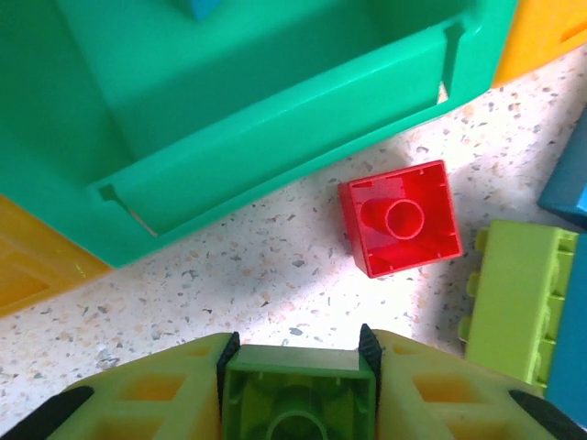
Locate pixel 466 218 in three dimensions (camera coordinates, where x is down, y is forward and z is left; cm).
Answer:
(0.0, 13.8, -6.7)

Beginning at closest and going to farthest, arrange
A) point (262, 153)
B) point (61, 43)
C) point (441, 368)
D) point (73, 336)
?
1. point (441, 368)
2. point (262, 153)
3. point (61, 43)
4. point (73, 336)

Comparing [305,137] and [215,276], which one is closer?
[305,137]

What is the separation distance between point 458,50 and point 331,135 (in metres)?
0.036

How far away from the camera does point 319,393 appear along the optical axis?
75 mm

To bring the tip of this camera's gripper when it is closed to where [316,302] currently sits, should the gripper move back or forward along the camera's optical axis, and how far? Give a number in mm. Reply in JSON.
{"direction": "forward", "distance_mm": 44}

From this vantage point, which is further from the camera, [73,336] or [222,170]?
[73,336]

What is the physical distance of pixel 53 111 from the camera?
0.091m

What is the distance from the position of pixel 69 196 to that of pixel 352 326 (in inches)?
4.13

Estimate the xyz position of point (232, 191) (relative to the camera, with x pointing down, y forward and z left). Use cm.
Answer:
(-0.7, 9.4, 1.6)

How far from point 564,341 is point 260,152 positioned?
0.121 metres

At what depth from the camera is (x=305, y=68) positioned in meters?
0.127

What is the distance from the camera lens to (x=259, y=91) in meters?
0.127

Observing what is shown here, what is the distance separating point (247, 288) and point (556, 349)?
111mm

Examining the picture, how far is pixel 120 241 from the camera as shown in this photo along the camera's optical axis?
9.0cm

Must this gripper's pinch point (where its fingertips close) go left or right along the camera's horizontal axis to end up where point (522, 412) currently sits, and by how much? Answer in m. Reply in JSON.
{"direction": "right", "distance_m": 0.035}

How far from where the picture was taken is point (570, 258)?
122mm

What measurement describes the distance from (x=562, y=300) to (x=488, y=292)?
1.23 inches

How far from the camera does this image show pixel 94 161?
0.325ft

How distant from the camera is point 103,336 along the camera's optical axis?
0.133 meters

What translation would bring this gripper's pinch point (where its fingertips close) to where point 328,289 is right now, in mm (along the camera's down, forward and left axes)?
(-8, 44, -12)

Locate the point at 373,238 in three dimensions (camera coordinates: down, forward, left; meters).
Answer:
(0.007, 0.132, -0.030)

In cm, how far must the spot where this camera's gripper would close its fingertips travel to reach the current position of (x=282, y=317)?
4.4

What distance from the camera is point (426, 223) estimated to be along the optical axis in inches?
4.65

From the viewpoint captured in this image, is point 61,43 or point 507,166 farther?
point 507,166

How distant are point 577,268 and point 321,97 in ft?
0.354

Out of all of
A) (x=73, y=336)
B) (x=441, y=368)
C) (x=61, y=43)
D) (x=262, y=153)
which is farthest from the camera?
(x=73, y=336)
